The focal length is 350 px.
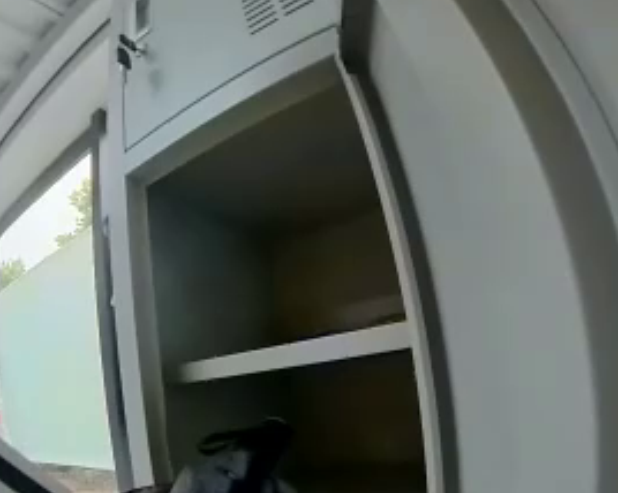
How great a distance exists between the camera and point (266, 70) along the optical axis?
0.982ft

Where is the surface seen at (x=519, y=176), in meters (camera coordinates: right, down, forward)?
(0.058, -0.021, 0.097)

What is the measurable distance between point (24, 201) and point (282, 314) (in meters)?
2.316

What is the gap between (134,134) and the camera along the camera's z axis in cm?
35.4

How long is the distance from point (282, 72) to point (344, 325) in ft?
1.444

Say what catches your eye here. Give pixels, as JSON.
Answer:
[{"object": "umbrella", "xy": [220, 464]}]

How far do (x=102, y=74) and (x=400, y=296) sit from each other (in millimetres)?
1651

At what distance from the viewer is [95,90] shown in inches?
59.62

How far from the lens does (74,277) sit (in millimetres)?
1500

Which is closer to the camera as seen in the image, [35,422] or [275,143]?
[275,143]

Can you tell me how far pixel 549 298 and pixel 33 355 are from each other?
7.611ft

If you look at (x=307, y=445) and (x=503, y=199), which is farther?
(x=307, y=445)

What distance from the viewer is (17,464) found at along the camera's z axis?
88 mm

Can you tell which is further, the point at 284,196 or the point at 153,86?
the point at 284,196

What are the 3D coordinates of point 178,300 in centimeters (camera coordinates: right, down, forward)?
(-14.1, 5.6, 35.9)

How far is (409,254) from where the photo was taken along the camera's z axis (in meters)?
0.216

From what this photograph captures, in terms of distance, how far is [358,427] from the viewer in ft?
1.849

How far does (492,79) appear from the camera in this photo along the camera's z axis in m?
0.098
